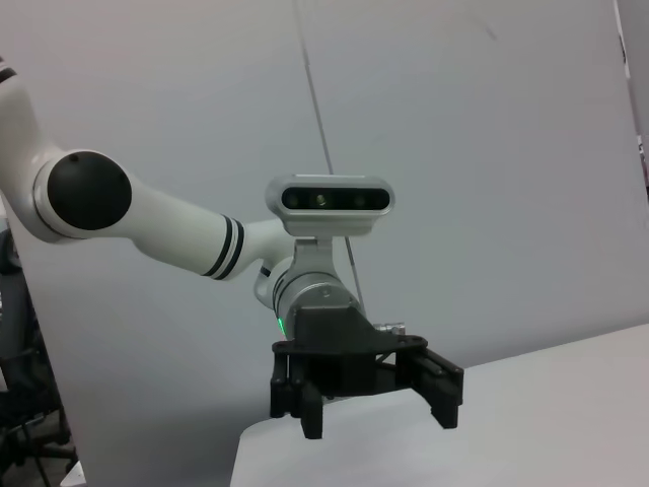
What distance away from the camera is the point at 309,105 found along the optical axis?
774 millimetres

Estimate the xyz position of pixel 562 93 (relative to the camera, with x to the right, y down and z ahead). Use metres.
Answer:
(0.300, -0.197, 0.806)

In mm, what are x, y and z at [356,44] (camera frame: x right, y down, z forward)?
(31, -252, 773)

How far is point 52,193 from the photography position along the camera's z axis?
0.443 meters

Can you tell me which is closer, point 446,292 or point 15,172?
point 15,172

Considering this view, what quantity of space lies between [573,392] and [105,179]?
52.3 cm

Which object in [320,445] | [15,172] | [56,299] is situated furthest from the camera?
[56,299]

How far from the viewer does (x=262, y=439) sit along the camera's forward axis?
73.4cm

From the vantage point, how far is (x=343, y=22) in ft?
2.522

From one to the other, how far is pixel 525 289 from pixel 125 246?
1.726 ft

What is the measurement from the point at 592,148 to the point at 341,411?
0.474 m

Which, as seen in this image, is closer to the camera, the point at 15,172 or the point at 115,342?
the point at 15,172

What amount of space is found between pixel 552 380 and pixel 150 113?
573mm

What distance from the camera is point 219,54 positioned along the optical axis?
75.7 centimetres

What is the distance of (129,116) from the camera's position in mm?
755

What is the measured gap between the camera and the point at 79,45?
2.427 ft

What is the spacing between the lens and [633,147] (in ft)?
2.692

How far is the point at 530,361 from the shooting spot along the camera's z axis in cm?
78.2

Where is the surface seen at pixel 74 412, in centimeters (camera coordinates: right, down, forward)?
(-32.9, 21.4, 79.4)

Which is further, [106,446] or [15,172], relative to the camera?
[106,446]

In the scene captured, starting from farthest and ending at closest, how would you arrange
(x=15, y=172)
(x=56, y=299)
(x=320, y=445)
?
1. (x=56, y=299)
2. (x=320, y=445)
3. (x=15, y=172)

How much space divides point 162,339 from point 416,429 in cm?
34.2

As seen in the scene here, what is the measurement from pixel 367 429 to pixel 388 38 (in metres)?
0.476
